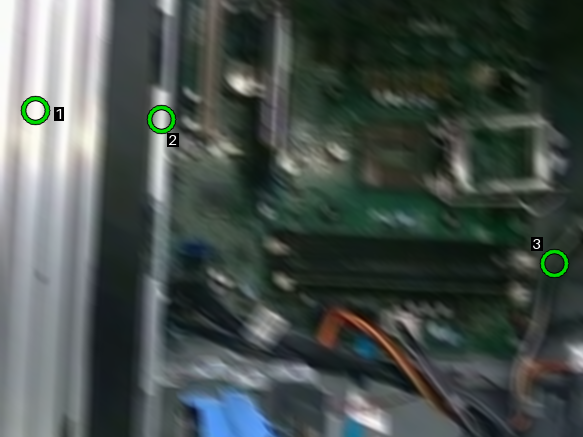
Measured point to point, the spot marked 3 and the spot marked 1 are 33.5 cm apart.
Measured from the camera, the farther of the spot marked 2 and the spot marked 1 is the spot marked 1.
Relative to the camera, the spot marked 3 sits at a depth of 46.4 cm.
